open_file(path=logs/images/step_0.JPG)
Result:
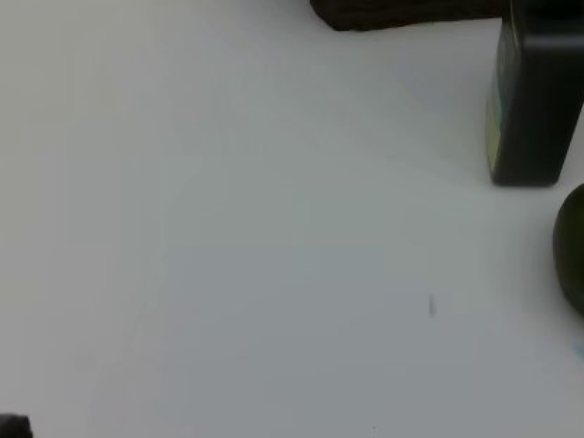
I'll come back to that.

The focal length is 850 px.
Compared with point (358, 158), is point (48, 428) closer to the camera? Yes
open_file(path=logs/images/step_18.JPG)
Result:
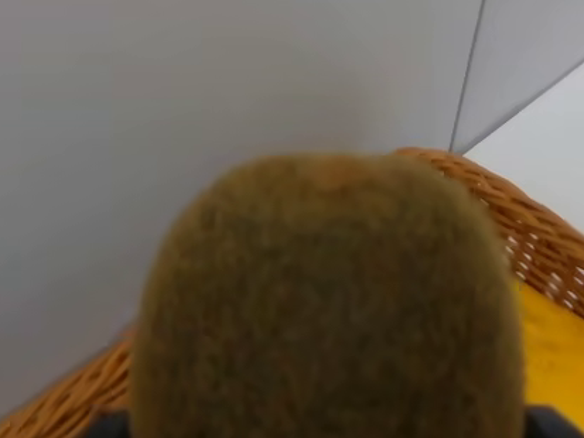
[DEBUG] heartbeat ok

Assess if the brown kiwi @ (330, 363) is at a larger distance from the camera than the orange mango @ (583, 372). No
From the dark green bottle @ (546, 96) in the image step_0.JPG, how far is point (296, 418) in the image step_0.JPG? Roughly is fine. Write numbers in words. Eighteen centimetres
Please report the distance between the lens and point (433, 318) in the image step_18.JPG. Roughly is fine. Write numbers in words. Ten centimetres
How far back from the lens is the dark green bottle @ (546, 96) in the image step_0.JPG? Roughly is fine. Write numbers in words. Thirty-nine centimetres
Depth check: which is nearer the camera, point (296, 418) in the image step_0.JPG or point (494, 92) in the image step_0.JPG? Point (296, 418) in the image step_0.JPG
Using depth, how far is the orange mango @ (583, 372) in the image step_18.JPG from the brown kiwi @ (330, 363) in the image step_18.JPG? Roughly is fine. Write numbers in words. Twenty-six centimetres
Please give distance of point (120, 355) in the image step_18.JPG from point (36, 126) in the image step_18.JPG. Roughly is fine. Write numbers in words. Twelve centimetres
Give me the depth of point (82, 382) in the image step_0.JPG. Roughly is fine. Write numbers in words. Thirty-nine centimetres
